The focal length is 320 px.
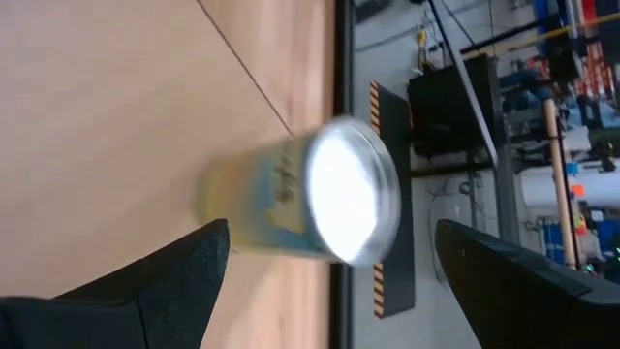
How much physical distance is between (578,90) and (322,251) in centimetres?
269.1

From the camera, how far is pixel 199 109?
200 mm

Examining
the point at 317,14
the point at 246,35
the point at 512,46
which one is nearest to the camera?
the point at 246,35

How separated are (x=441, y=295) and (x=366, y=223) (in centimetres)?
253.4

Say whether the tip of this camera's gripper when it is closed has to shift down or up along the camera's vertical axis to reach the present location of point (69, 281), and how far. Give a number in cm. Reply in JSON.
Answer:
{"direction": "down", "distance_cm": 3.0}

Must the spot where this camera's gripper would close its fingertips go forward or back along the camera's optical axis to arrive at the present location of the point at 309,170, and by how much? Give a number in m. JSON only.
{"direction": "forward", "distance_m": 0.022}

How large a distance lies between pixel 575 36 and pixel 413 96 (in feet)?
3.418

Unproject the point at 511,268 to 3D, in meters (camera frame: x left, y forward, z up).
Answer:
(-0.048, 0.073, -0.021)

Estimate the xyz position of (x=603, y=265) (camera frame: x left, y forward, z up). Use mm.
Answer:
(-1884, 1982, -563)

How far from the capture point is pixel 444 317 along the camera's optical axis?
2322 millimetres

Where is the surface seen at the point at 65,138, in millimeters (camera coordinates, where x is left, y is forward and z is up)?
(116, 148, 18)

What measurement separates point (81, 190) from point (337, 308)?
258 millimetres

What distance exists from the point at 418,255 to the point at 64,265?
7.407 ft

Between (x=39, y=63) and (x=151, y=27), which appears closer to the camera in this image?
(x=39, y=63)

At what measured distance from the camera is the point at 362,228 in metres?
0.147

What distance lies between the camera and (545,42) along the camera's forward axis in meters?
2.137

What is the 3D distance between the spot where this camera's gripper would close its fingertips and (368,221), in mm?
45

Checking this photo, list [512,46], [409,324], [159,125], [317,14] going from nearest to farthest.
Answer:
[159,125] → [317,14] → [409,324] → [512,46]

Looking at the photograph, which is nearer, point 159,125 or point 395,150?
point 159,125

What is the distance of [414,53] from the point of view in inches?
99.92

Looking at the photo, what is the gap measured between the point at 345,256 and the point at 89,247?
0.402 feet

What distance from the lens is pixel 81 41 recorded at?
15.8cm

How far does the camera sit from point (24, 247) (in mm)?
134

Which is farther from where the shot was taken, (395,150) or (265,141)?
(395,150)

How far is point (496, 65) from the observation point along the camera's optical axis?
203.4 cm

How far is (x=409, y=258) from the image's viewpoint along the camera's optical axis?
6.724 feet

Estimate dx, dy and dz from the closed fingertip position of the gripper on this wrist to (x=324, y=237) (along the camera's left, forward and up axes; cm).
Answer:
(0.4, 2.1, -0.7)
